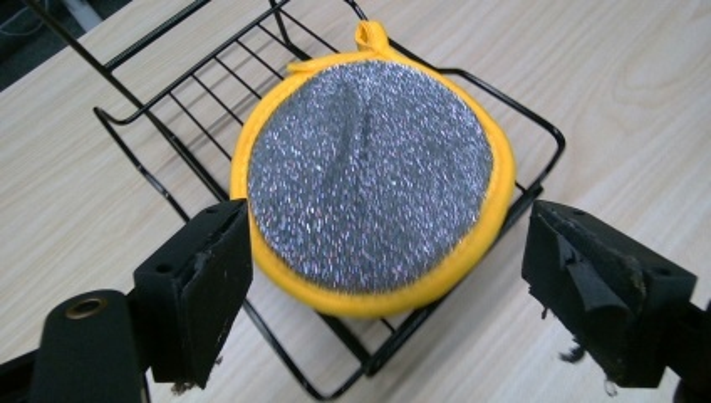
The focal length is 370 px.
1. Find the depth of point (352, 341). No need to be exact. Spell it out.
eighteen centimetres
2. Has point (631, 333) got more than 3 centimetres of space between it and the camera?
yes
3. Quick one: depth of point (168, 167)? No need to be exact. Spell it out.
twenty-four centimetres
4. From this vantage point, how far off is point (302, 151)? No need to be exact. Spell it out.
seventeen centimetres
